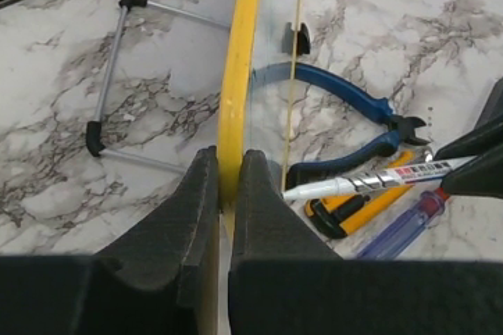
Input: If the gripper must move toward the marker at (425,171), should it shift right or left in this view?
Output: Right.
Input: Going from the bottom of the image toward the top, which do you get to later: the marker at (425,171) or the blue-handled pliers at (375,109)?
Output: The blue-handled pliers.
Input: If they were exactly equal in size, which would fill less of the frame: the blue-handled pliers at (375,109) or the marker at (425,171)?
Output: The blue-handled pliers.
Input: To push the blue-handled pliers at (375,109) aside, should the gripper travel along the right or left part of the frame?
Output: Right.
